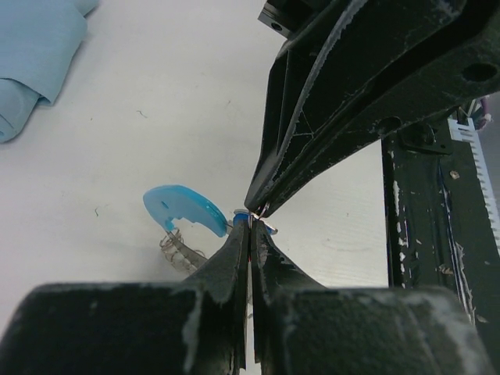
Advance the TCP 50 cm along its approach direction: would it remain short of the cloth at (42, 31)? Format: JSON
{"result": false}
In the left-right direction, how far is the cloth at (42, 31) from the fingers (cm)? Round it. Format: JSON Use signs: + is left.
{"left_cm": 25}
